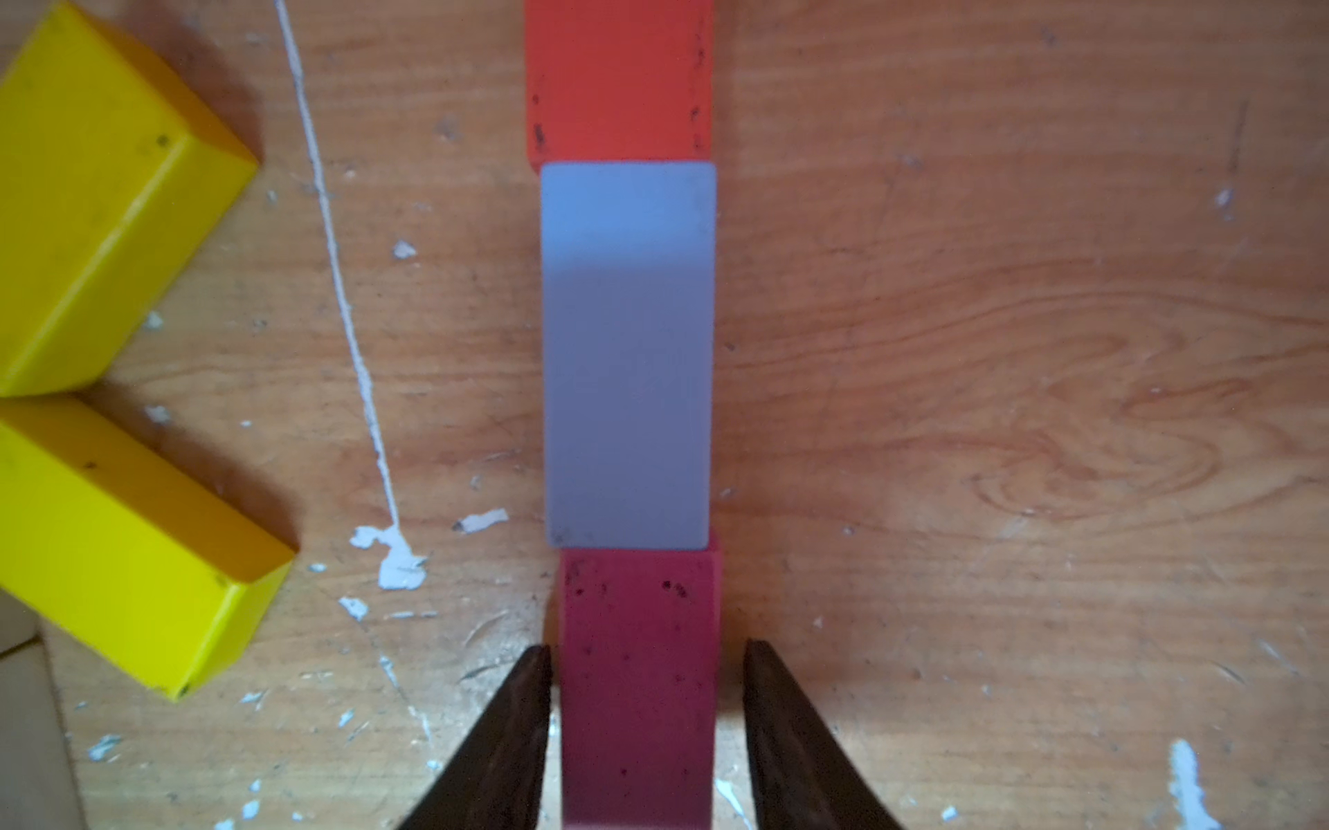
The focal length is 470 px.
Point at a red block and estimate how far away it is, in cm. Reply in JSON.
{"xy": [618, 78], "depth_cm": 7.4}
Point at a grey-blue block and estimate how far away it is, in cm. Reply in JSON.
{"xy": [628, 351], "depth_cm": 7.9}
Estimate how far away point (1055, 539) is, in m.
0.094
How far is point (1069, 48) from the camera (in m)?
0.084
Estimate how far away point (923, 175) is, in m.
0.087
